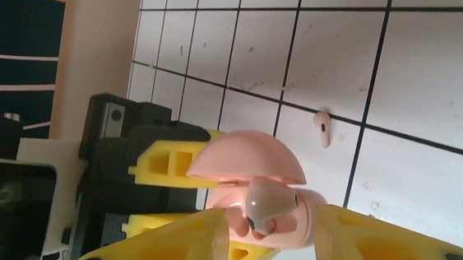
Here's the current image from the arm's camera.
find the forward offset of the earbud @ 322,119 from the fingertips along the tool axis
Measure in cm. Leave out the unit. -> 19.8
Which way is the earbud @ 322,119 from the fingertips, left or right, and how far? Measure in cm. -> right 5.3
